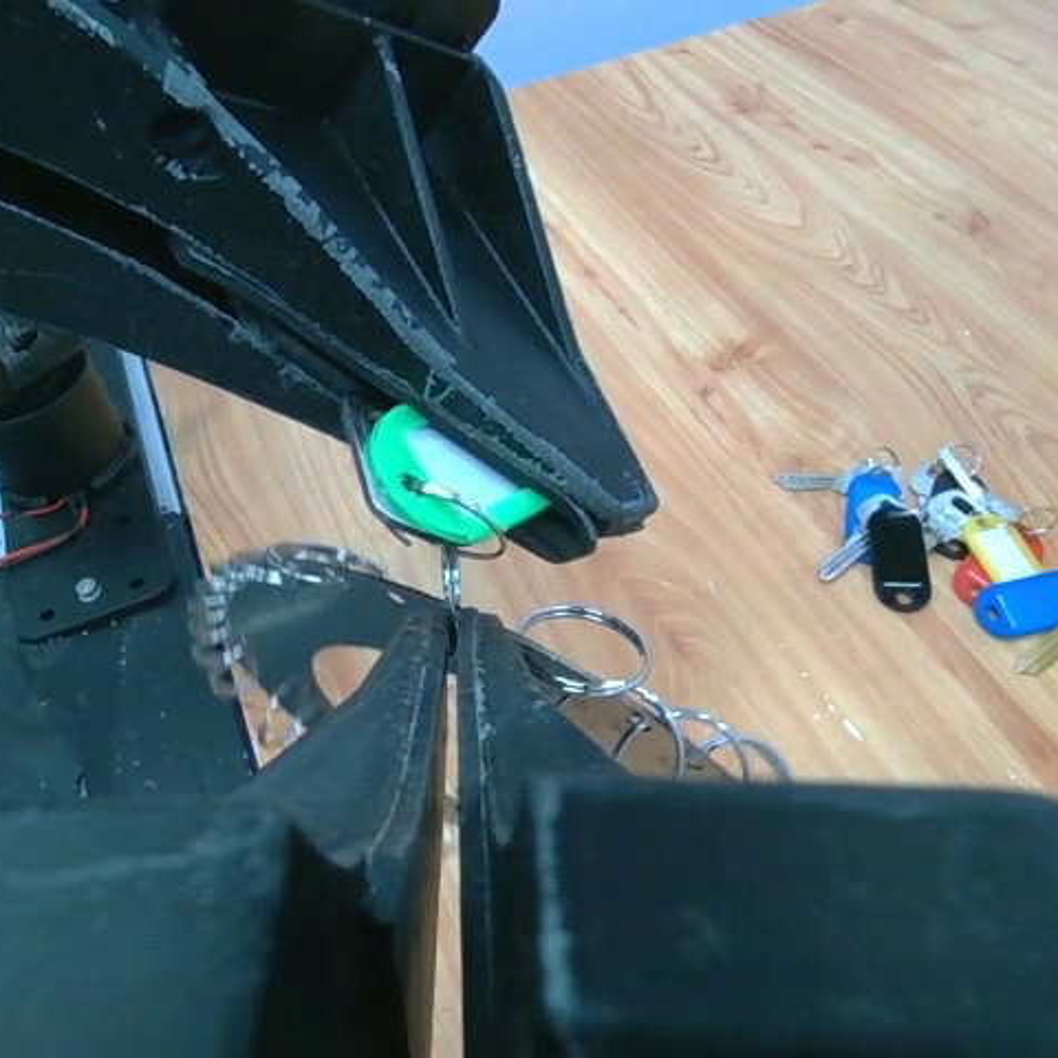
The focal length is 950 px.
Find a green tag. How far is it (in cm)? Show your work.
Location: (395, 457)
Endpoints: (367, 440), (507, 535)
Apparent size = √((507 - 367)² + (535 - 440)²) = 169 px
Physical size ≈ 2.4 cm
Depth = focal length × physical size / apparent size = 950 × 2.4 / 169 = 13.5 cm
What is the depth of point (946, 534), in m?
0.39
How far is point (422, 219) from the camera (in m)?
0.14
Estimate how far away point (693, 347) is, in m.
0.49
